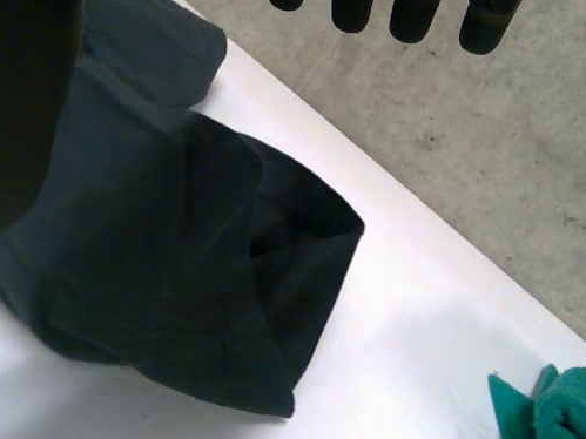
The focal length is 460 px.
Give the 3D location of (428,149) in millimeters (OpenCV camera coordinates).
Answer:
(193, -101, 670)

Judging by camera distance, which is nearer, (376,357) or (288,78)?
(376,357)

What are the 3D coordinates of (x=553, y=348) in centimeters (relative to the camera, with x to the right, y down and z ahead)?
(28.9, 14.2, 53.6)

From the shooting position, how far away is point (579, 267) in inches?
24.41

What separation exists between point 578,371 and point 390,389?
0.213 metres

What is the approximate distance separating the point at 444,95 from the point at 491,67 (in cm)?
6.7

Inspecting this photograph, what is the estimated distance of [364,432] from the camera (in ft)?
0.846

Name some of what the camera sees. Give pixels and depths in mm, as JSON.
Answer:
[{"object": "teal cloth", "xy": [552, 427], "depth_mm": 294}]

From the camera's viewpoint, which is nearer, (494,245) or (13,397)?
(13,397)

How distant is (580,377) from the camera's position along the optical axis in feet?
1.264

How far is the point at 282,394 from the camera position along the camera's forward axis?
9.03 inches

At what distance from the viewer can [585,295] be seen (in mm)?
625

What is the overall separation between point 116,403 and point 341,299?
189mm

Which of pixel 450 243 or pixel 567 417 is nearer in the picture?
pixel 567 417

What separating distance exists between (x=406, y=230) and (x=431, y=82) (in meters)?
0.237

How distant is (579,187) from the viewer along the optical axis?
0.599 m

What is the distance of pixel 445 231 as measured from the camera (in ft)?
2.095

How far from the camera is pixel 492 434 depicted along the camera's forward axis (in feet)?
1.078
